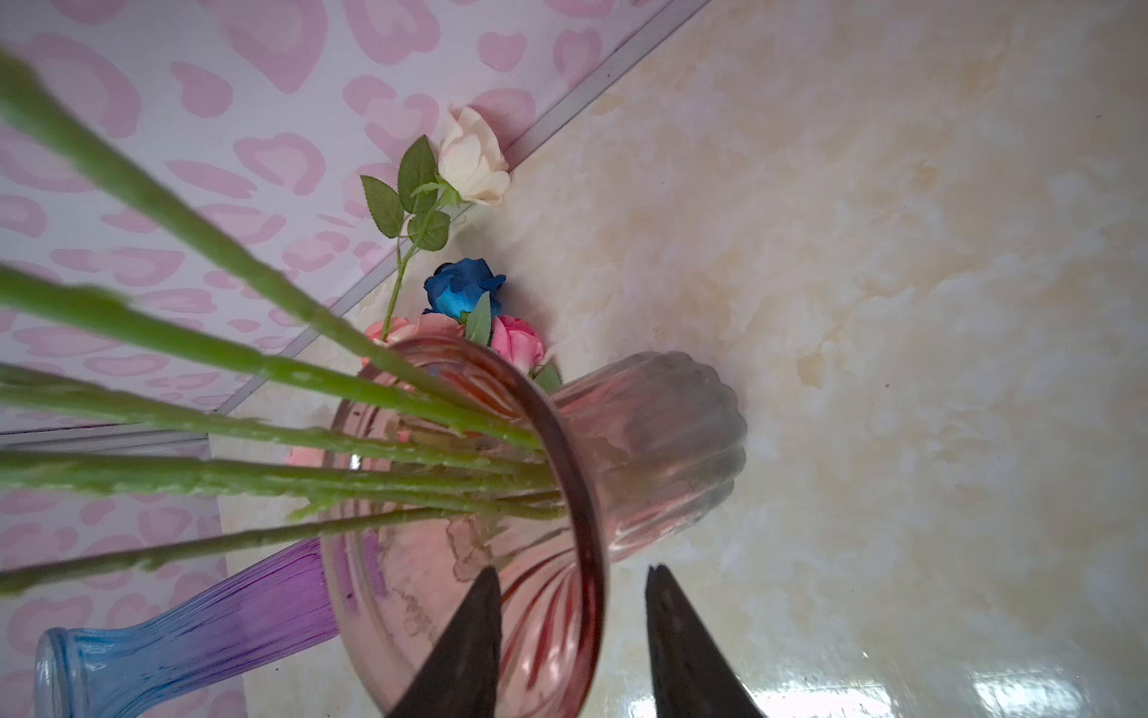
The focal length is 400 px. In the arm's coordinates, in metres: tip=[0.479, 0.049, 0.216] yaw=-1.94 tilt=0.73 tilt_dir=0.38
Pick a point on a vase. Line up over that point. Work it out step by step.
Vase: at (105, 674)
Where the gripper would land: (566, 590)
Offset right in the image ≈ -0.407 m
Offset up in the image ≈ -0.156 m
Image right, in the arm's axes = (cos(yaw), sin(yaw)) = (cos(-1.94), sin(-1.94)) = (-0.361, -0.933)
Image up, in the arm's axes = (-sin(yaw), cos(yaw)) = (0.933, -0.361)
Move = offset right × image right + offset up × image up = -0.407 × (-0.361, -0.933) + (-0.156) × (0.933, -0.361) = (0.001, 0.436) m
Target = tip + move = (0.479, 0.049) + (0.001, 0.436) = (0.480, 0.485) m
Distance to move = √(0.001² + 0.436²) = 0.436 m
Lined up already (within 0.02 m)? 0.436 ≥ 0.02, so no
